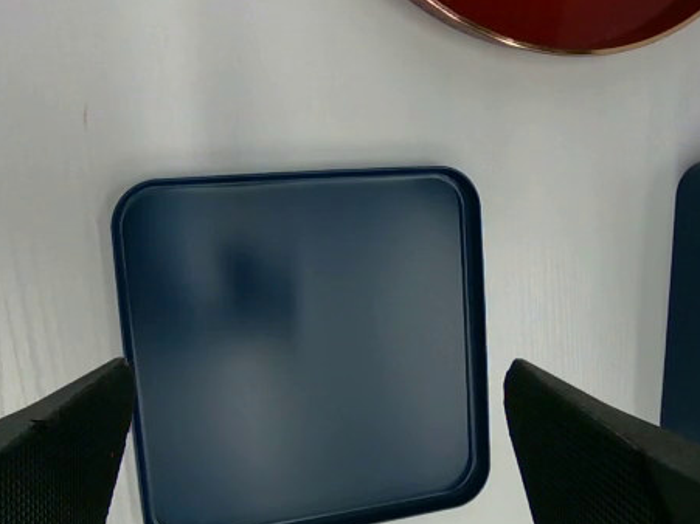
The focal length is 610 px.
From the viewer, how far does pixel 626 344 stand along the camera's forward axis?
366mm

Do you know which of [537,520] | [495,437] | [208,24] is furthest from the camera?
[495,437]

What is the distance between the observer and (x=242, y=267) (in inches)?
11.62

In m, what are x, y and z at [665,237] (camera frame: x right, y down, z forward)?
(0.189, -0.014, 0.370)

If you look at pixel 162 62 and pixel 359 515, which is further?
pixel 359 515

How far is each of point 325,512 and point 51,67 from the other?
0.825ft

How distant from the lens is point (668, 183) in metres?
0.369

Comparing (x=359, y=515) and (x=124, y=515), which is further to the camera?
(x=359, y=515)

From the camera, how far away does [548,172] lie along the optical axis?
34.5 centimetres

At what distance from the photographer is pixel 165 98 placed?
0.928 ft

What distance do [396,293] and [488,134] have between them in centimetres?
9.9

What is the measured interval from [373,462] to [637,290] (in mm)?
188

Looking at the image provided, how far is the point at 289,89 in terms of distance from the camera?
30.0cm

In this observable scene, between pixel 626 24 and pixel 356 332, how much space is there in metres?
0.228

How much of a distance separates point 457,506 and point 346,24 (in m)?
0.262

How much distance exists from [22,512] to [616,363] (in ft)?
1.134

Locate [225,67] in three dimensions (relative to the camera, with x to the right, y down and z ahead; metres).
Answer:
(-0.059, -0.091, 0.291)

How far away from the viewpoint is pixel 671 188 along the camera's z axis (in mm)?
370

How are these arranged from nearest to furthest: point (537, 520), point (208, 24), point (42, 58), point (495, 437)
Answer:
point (537, 520), point (42, 58), point (208, 24), point (495, 437)

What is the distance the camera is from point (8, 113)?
264 millimetres

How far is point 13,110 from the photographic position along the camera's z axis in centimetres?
26.4

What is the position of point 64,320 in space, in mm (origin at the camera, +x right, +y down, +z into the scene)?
(-131, 27, 273)

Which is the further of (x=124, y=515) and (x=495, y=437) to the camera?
(x=495, y=437)
